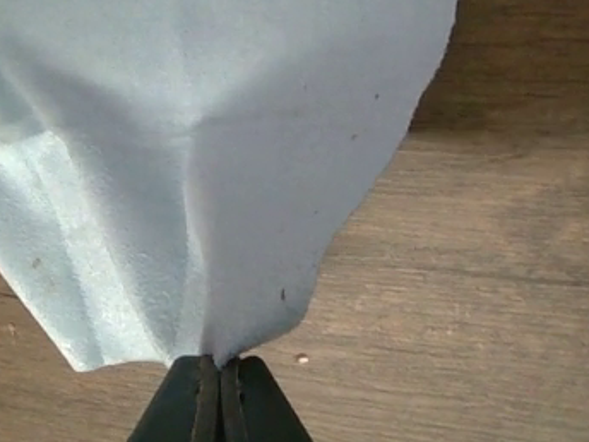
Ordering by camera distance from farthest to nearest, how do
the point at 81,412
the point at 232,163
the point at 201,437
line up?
the point at 81,412
the point at 232,163
the point at 201,437

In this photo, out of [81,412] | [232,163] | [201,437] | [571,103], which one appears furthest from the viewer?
[81,412]

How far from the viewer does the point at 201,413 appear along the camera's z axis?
0.253 ft

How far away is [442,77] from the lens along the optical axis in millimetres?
126

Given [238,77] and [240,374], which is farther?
[238,77]

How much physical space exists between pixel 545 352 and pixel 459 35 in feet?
0.215

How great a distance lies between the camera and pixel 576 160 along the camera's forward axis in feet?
0.413

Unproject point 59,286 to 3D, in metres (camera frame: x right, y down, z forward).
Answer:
(-0.061, 0.017, 0.169)

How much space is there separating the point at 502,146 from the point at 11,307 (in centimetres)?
13.3

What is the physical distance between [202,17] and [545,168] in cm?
7.1

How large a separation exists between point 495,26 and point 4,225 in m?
0.125

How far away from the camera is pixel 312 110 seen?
5.26 inches

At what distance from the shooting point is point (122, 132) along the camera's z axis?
0.146 metres

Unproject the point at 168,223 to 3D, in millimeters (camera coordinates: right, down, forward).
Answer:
(-29, 1, 152)

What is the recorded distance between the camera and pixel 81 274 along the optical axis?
0.546ft

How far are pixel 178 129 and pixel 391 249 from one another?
0.051 metres

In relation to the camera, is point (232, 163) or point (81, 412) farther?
point (81, 412)

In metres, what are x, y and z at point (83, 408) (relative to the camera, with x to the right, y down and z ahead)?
(-0.060, 0.053, 0.187)

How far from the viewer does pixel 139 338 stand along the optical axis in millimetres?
168

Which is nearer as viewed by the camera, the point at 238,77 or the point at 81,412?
the point at 238,77

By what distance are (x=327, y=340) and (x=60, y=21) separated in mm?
93

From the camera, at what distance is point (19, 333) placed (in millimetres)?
183

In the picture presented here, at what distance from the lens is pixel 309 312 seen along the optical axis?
0.505ft
